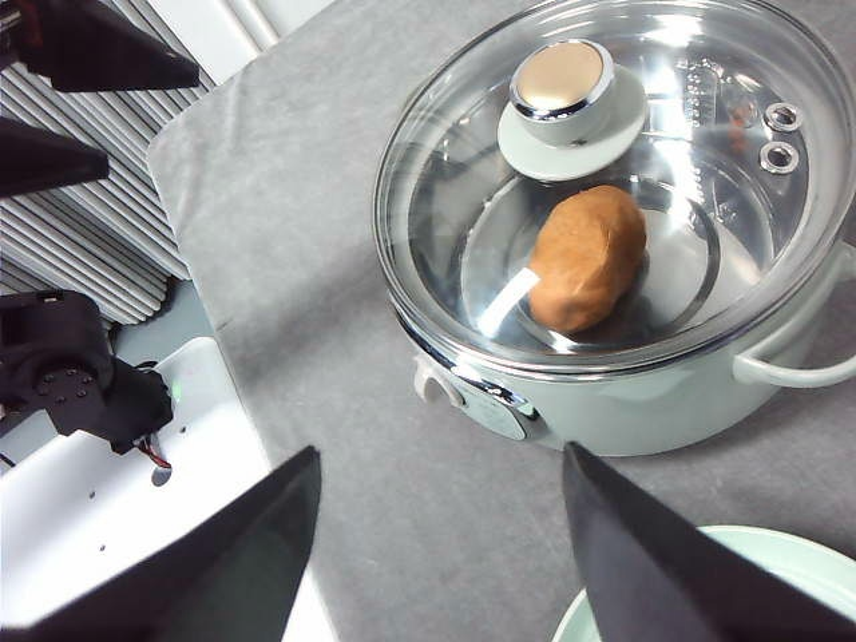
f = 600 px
The longest measurement of the potato at pixel 590,246 is around 3.5 inches.
Side to side, the width of the potato at pixel 590,246 is about 2.5 inches.
The estimated depth of the potato at pixel 590,246 from the camera is 13.0 inches.
